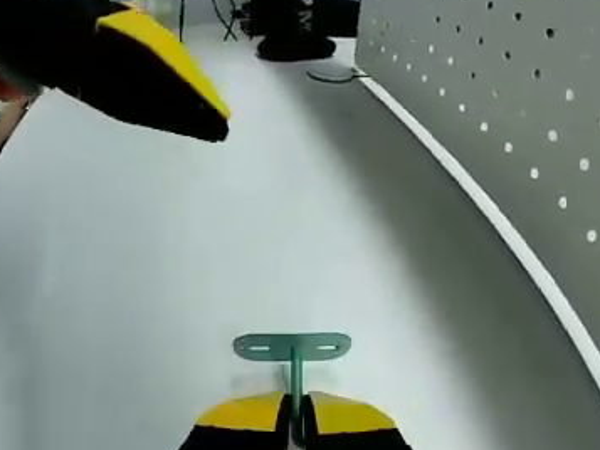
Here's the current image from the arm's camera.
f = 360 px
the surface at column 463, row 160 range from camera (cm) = 23.6
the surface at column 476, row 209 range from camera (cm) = 22.3
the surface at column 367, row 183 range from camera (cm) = 23.2
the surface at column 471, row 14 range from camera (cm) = 18.7
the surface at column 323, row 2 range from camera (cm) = 221.7
